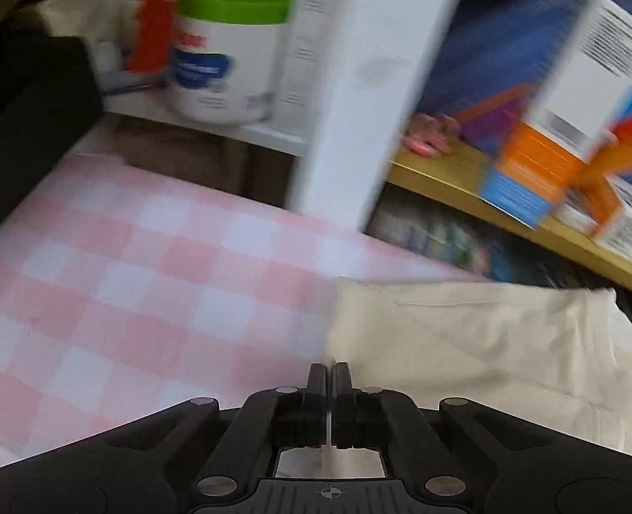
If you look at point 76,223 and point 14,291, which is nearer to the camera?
point 14,291

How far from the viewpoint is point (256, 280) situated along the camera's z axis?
194 mm

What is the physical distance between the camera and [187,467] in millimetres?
67

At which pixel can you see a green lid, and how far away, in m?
(234,4), 0.202 m

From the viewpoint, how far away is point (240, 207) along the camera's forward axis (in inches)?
8.80

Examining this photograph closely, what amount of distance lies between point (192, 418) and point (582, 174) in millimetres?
297

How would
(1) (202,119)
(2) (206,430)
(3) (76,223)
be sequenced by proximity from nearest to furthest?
(2) (206,430) → (3) (76,223) → (1) (202,119)

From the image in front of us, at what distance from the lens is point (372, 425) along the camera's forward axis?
94 millimetres

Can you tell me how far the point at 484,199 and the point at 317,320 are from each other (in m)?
0.125

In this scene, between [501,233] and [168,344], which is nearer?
[168,344]

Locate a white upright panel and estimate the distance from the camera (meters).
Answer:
(374, 74), 0.166 meters

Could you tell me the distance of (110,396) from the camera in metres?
0.138

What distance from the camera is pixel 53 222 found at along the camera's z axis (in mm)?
185

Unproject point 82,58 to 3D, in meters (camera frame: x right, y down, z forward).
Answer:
(-0.160, -0.136, 0.206)

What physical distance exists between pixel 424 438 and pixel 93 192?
0.219 m

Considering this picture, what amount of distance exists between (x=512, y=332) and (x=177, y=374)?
0.595 feet

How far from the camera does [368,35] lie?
15.1 cm

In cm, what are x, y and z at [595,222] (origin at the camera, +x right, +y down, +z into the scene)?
(20.0, -2.7, 22.8)

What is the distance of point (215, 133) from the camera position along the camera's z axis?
27.0 cm
